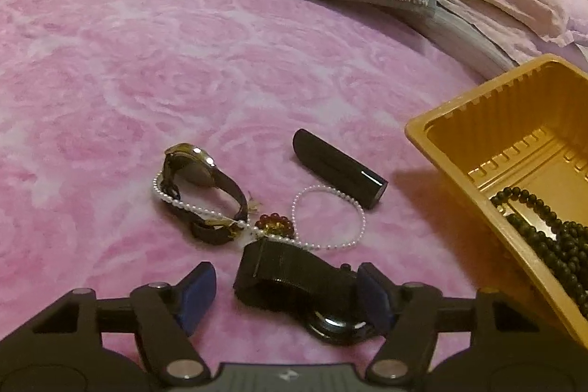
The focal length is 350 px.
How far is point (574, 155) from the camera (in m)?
0.24
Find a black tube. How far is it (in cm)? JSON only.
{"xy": [339, 169], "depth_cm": 23.8}
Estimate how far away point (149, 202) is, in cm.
19.4
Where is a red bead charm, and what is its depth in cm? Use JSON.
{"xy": [274, 223], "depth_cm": 19.6}
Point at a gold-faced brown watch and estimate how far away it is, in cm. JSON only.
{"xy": [199, 187], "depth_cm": 21.3}
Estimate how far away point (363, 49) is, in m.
0.47
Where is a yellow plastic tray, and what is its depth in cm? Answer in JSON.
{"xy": [532, 150], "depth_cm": 26.5}
